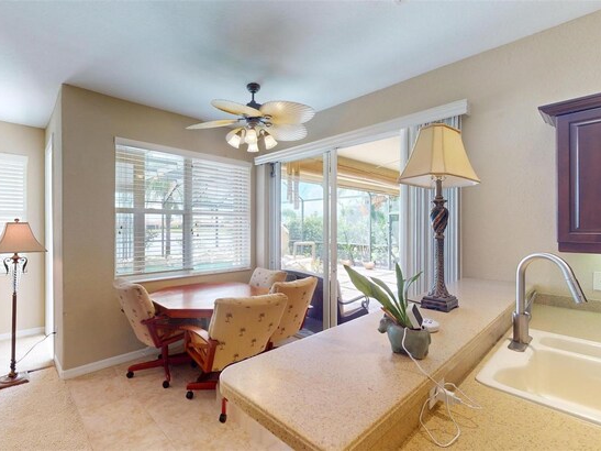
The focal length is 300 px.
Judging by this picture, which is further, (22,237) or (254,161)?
(254,161)

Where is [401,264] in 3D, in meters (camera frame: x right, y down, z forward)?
(0.89, 0.34, 2.63)

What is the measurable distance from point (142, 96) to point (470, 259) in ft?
10.9

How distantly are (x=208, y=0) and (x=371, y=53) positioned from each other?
1.18 meters

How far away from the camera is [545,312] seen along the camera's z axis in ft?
5.70

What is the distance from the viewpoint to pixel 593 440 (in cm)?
71

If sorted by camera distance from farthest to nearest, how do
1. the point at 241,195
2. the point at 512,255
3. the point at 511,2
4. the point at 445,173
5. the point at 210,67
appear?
the point at 241,195, the point at 210,67, the point at 512,255, the point at 511,2, the point at 445,173

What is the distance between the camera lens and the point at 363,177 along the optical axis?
130 inches

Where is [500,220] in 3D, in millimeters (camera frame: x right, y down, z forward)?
(1430, -36, 2140)

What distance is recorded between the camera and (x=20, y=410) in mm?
2293

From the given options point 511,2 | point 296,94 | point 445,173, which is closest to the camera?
point 445,173

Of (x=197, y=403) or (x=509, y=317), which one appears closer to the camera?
(x=509, y=317)

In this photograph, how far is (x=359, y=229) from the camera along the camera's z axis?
318 cm

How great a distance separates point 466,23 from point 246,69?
1.61 meters

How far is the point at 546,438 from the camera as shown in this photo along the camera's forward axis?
0.72 m

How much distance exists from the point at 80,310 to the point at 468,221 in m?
3.46

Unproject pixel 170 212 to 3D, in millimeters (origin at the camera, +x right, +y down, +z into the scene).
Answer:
(-1476, -146, 3457)

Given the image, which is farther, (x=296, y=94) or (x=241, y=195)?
(x=241, y=195)

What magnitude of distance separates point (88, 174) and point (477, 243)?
3441mm

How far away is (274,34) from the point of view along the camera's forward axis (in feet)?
6.67

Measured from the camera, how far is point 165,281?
3.35 m

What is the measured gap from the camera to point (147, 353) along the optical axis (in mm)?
3205

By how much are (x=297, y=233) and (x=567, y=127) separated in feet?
8.61
